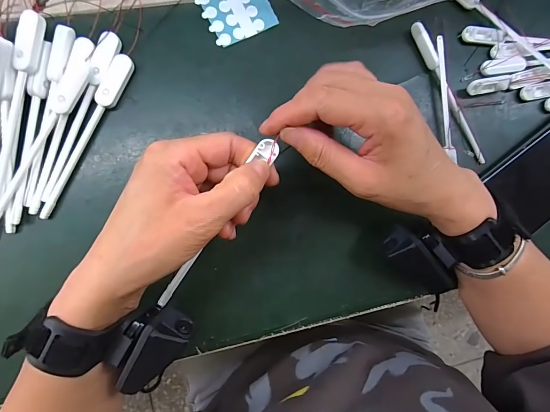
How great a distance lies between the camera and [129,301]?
8.59 inches

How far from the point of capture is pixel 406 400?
0.837 feet

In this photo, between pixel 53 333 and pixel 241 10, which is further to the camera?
pixel 241 10

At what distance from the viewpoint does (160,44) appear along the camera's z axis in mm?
293

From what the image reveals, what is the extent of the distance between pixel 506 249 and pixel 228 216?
0.646 feet

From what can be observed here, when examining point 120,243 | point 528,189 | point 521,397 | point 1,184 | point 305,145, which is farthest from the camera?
point 528,189

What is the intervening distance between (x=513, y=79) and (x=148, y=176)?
0.33 metres

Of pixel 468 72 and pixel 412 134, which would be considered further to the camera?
pixel 468 72

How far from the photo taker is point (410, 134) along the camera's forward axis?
0.19 metres

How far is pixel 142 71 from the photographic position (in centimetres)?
29.1

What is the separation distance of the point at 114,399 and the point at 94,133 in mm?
209

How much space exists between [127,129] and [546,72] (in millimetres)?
396

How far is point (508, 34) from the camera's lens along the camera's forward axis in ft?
1.01

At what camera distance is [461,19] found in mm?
311

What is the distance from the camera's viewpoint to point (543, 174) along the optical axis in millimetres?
302

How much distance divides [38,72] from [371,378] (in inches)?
14.77

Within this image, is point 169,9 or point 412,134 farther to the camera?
point 169,9

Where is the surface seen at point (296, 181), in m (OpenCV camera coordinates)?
(0.019, -0.021, 0.290)

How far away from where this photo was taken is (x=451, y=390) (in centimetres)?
25.1

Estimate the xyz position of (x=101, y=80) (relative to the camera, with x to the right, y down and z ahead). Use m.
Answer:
(-0.140, -0.101, 0.280)

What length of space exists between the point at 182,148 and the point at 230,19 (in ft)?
0.54

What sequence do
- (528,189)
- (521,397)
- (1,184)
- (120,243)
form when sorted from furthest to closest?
(528,189) > (1,184) > (521,397) > (120,243)

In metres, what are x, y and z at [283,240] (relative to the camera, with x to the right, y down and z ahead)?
(0.008, 0.031, 0.296)
